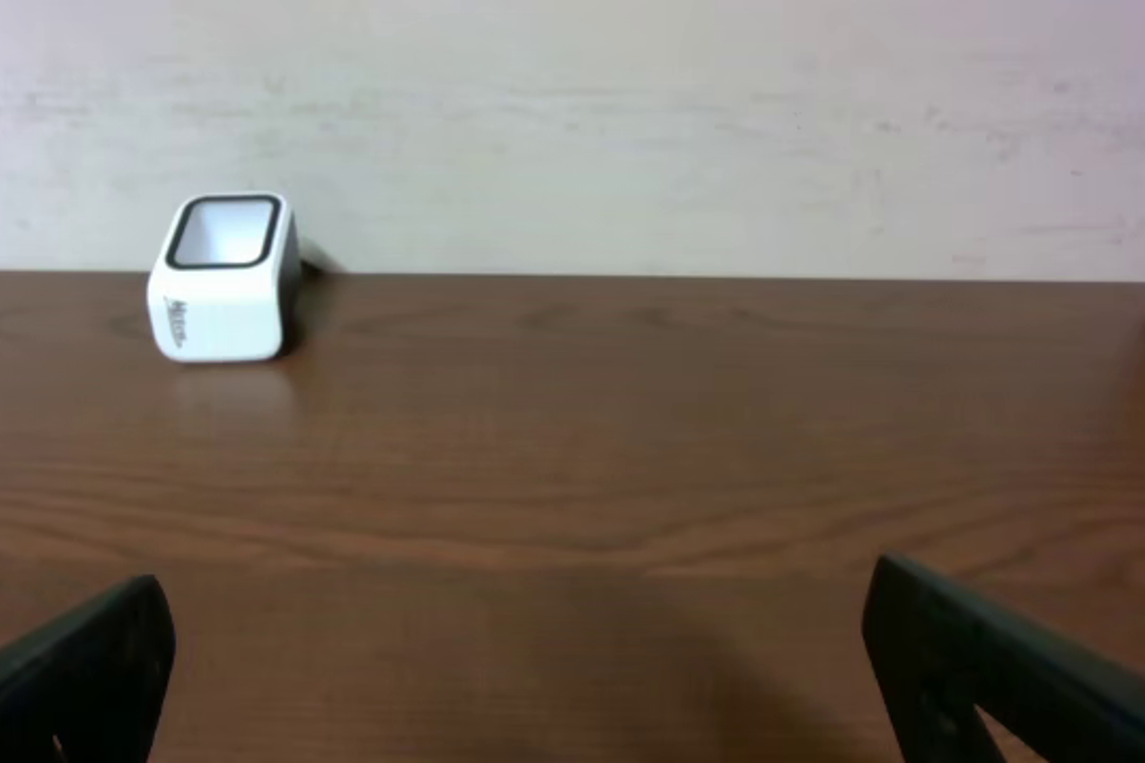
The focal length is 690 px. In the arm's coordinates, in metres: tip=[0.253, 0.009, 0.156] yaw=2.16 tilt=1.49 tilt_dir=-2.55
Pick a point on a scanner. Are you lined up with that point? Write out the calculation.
Scanner: at (219, 280)
Where the gripper would land, going straight down: below the picture
Gap right in the picture ≈ -0.194 m
Gap up in the picture ≈ 0.361 m
Picture right, in the arm's axes = (cos(yaw), sin(yaw)) = (cos(2.16), sin(2.16)) = (-0.556, 0.831)
Picture up, in the arm's axes = (-sin(yaw), cos(yaw)) = (-0.831, -0.556)
Move = gap right × picture right + gap up × picture up = -0.194 × (-0.556, 0.831) + 0.361 × (-0.831, -0.556) = (-0.192, -0.362) m
Target = tip + move = (0.253, 0.009) + (-0.192, -0.362) = (0.061, -0.353) m
Length of the move = √((-0.192)² + (-0.362)²) = 0.410 m
Lined up (within 0.02 m)? 0.410 ≥ 0.02, so no
